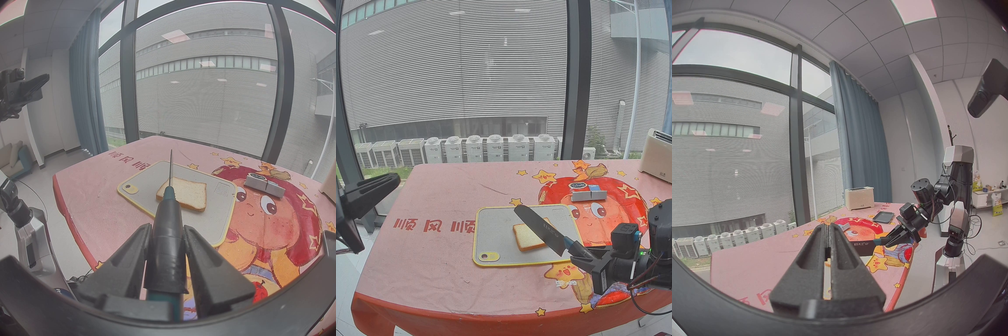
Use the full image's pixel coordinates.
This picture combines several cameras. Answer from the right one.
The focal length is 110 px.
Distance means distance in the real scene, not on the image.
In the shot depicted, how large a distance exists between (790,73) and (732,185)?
1.42 metres

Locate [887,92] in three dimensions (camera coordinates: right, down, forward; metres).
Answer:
(1.225, -1.824, 2.446)

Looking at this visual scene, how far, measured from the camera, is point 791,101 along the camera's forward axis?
3.482 ft

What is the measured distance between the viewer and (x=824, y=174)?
4.470 ft

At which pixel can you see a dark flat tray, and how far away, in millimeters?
[883,216], 706 millimeters

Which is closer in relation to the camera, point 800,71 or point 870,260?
point 870,260

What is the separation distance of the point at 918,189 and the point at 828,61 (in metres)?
2.21

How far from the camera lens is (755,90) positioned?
0.78 meters

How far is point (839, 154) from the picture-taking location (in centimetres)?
159.5

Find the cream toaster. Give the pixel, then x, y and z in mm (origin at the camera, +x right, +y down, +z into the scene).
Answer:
[859, 198], at (160, 241, 906)

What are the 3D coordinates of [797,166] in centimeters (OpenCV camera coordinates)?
(-38.8, -1.3, 100.2)

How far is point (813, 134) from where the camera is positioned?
50.64 inches

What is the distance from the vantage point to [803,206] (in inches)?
38.19

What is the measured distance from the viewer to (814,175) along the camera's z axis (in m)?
1.24

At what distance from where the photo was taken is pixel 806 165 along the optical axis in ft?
3.83

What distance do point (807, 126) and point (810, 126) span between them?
4.1cm

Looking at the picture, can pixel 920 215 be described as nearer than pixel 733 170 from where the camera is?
Yes

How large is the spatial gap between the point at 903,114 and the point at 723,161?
3290 mm

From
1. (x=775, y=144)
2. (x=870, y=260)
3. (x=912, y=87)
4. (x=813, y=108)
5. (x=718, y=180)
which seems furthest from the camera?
(x=912, y=87)
